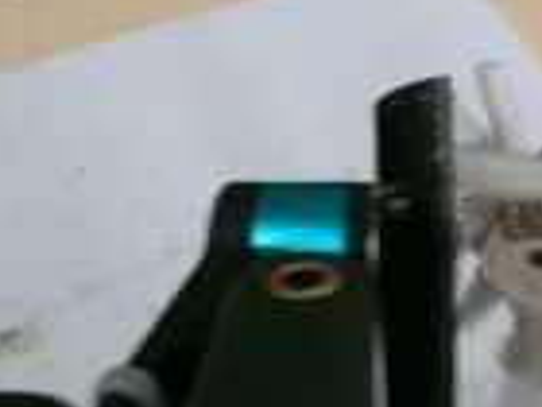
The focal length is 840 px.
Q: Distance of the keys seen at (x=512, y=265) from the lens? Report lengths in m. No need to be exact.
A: 0.16 meters
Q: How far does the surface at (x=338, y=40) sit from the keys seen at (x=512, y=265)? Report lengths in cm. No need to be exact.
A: 28 centimeters
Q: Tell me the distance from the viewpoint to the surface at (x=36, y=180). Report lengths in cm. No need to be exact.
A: 40 centimeters
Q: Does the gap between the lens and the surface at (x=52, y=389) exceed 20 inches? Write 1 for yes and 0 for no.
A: 0
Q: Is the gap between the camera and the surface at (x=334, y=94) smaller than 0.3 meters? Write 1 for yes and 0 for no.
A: 0
